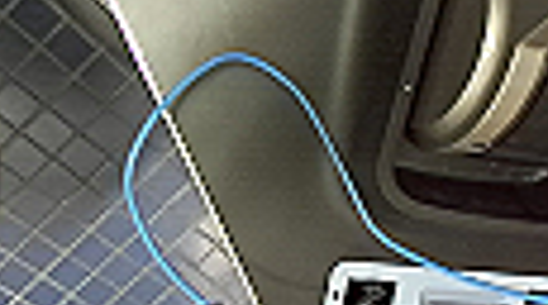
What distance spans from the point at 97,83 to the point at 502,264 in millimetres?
523

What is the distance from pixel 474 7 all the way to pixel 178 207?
0.52 meters

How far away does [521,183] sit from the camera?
37.6 cm

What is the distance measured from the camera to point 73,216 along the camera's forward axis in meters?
0.64

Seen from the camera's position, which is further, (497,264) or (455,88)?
(497,264)

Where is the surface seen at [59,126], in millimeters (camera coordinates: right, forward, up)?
(-295, 595, 36)

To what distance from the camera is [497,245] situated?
1.101ft

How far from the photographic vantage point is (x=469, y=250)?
33.2 cm

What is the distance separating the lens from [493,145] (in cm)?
23.5

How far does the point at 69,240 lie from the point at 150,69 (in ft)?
1.56

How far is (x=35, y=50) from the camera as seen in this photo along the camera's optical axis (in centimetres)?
56.0

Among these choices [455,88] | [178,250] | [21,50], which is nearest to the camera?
[455,88]

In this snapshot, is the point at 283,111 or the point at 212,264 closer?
the point at 283,111

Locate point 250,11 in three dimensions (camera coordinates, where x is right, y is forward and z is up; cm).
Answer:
(-1.5, 27.1, 8.9)

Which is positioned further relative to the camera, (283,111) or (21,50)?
(21,50)

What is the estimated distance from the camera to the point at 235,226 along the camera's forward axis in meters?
0.30

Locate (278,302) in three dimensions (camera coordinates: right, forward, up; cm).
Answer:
(0.4, 31.5, -11.2)

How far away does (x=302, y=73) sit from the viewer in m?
0.28

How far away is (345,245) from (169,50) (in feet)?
0.60

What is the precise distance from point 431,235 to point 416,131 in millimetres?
101

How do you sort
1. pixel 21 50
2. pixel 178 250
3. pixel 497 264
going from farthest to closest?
1. pixel 178 250
2. pixel 21 50
3. pixel 497 264

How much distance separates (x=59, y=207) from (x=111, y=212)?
73 millimetres

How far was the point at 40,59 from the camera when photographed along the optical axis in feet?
1.85
